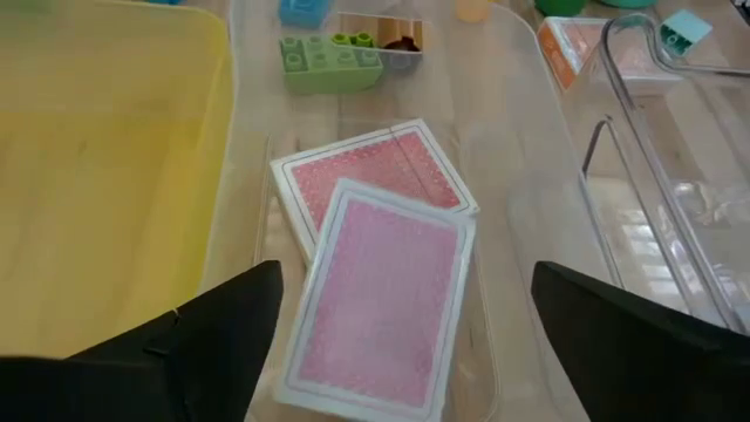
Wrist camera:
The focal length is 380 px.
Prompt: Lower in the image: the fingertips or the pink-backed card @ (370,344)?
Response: the pink-backed card @ (370,344)

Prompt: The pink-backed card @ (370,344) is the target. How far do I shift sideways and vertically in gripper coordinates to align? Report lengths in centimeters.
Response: 1.3 centimeters to the left, then 4.4 centimeters down

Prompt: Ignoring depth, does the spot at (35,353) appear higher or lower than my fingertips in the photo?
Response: lower

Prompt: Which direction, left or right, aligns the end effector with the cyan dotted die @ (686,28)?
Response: right

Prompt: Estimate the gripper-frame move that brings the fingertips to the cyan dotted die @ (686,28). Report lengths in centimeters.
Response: 25.5 centimeters to the right, then 9.6 centimeters up, then 26.4 centimeters forward

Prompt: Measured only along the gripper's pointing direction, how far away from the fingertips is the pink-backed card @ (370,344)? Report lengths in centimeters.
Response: about 2.7 centimeters

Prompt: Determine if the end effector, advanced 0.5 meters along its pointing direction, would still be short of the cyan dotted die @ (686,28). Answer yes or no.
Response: no

